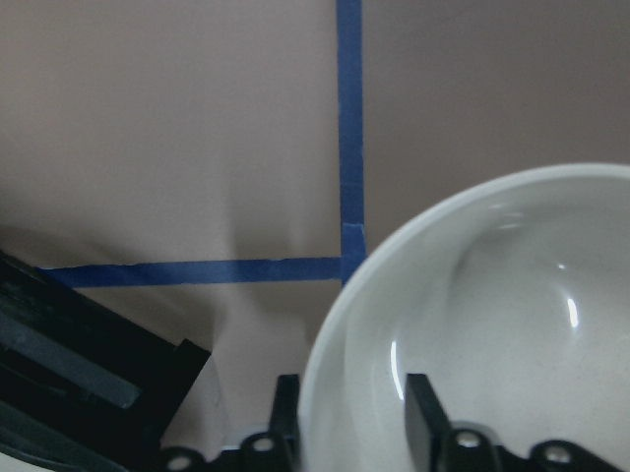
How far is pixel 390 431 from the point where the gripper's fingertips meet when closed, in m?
0.021

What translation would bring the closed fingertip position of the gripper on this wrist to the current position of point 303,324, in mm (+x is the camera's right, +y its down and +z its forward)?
(-19, -20, 37)

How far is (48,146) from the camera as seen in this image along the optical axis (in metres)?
0.186

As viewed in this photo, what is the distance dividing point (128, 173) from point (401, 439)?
0.149 m

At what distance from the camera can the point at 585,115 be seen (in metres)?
0.181

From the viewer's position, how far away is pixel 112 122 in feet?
0.604

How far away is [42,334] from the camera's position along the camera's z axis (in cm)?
16.0

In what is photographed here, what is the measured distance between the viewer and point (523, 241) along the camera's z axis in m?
0.170

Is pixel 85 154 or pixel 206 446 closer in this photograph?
pixel 85 154

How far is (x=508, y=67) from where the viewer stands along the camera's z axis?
178 millimetres

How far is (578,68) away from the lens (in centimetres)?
17.8

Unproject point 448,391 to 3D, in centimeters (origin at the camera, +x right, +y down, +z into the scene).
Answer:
(5.1, 6.3, 18.2)

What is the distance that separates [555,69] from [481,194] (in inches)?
2.47

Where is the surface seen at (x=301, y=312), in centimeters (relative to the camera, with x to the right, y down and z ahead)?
(-0.8, 3.3, 19.6)

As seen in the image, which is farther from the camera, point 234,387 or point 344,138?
point 234,387

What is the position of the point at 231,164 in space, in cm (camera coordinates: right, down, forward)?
(-3.6, -2.9, 18.6)

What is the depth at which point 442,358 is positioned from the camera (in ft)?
0.593

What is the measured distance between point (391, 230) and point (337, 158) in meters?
0.037

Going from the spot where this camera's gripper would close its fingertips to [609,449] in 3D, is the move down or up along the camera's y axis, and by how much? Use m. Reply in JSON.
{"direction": "down", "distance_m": 0.027}

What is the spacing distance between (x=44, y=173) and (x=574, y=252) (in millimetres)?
211

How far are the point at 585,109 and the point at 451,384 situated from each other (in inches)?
4.81

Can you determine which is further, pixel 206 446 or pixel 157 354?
pixel 206 446

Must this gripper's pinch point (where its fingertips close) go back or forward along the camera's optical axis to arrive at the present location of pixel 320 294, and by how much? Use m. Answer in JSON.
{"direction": "forward", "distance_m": 0.035}

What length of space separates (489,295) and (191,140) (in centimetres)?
13.4

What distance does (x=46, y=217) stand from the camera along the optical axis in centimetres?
19.1
